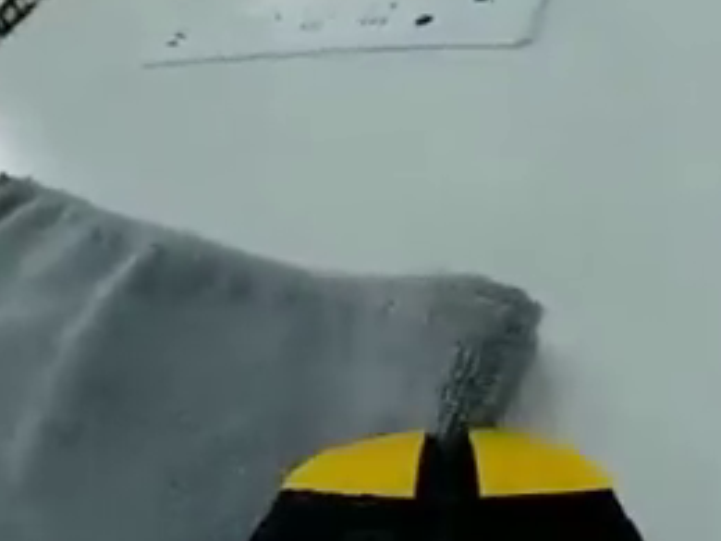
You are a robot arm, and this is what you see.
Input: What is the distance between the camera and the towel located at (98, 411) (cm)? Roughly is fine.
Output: approximately 18cm
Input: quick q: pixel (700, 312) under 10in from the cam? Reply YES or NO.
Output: YES
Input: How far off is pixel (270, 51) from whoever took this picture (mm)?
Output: approximately 320mm
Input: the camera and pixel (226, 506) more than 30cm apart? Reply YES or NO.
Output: NO
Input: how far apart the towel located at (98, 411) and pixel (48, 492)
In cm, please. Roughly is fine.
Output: approximately 4cm
